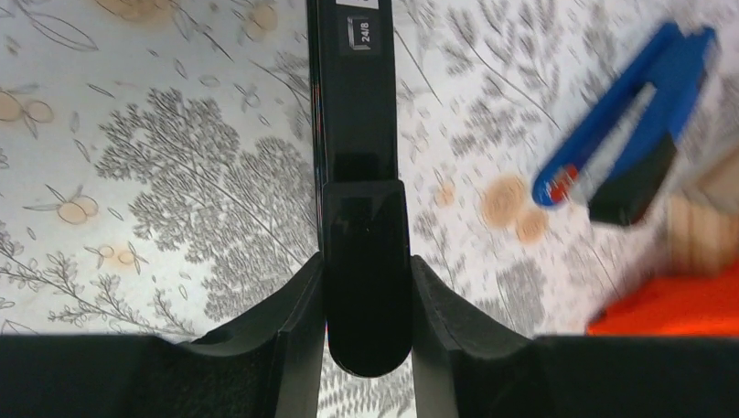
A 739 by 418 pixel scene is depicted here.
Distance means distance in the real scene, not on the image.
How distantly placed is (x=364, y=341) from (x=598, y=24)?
9.87 inches

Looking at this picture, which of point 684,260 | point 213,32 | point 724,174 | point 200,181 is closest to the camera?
point 213,32

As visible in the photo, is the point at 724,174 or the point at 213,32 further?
the point at 724,174

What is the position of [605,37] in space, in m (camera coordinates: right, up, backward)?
(0.155, 0.112, -0.253)

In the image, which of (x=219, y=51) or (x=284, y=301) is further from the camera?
(x=219, y=51)

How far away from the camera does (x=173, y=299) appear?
0.680ft

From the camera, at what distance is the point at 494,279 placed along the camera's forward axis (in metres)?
0.303

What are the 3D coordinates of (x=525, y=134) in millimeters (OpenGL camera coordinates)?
(103, 49, -258)

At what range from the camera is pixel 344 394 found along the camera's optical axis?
11.33 inches

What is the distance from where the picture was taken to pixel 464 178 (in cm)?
25.2

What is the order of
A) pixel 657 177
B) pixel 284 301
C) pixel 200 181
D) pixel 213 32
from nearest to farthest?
pixel 284 301 < pixel 213 32 < pixel 200 181 < pixel 657 177

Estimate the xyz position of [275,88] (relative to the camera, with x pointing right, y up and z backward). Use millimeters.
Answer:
(-44, 57, -186)

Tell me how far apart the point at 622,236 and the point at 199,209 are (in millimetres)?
352

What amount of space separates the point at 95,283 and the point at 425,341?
0.172 meters

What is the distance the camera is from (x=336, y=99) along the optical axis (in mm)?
124

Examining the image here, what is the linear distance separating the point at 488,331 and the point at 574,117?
24.4 centimetres

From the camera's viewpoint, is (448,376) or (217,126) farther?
(217,126)

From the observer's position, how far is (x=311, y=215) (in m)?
0.219

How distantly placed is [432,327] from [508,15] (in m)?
0.201

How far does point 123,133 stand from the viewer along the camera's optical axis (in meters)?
0.169

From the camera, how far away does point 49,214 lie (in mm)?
170

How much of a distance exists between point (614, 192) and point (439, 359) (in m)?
0.215

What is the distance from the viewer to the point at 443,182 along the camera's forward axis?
9.71 inches
